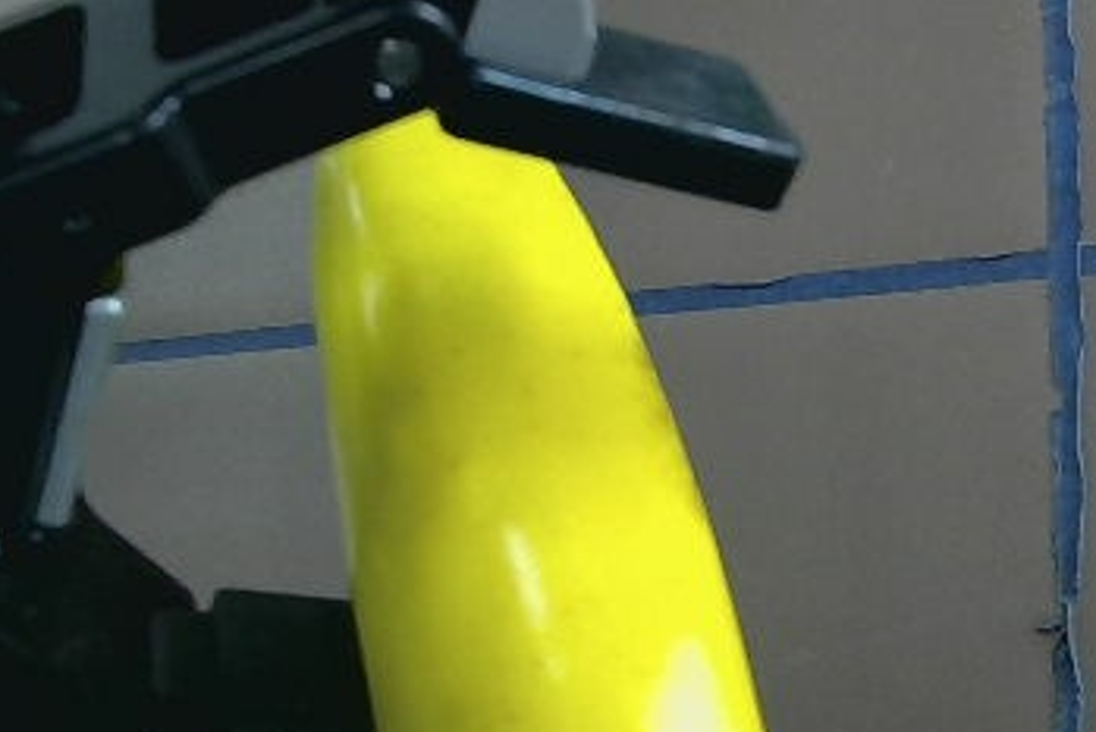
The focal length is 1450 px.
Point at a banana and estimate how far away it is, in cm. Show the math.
Pixel: (557, 658)
Endpoints: (367, 650), (723, 575)
Size in the image = √((723 − 367)² + (650 − 575)²) = 364 px
Real size ≈ 3.6 cm
Depth = focal length × real size ÷ size in the image = 1450 × 3.6 ÷ 364 = 14.3 cm
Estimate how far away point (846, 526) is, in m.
0.429
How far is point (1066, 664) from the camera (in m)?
0.383
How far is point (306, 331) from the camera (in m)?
0.571
